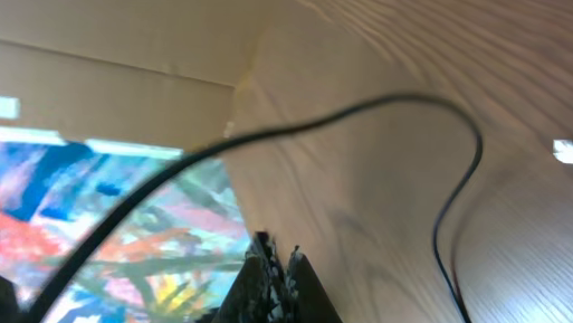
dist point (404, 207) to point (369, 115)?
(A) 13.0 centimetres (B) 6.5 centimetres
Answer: (A)
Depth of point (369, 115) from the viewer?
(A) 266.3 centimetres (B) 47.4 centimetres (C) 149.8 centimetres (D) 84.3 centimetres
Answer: (B)
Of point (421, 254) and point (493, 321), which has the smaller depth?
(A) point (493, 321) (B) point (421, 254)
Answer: (A)
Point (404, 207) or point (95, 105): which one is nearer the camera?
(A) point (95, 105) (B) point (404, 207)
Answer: (B)
